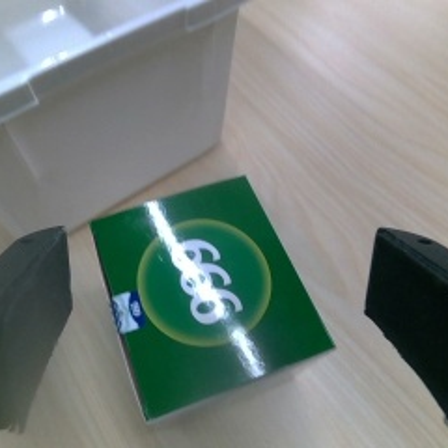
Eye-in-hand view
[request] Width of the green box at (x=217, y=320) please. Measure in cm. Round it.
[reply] 7 centimeters
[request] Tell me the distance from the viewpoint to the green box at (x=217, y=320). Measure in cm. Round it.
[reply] 16 centimeters
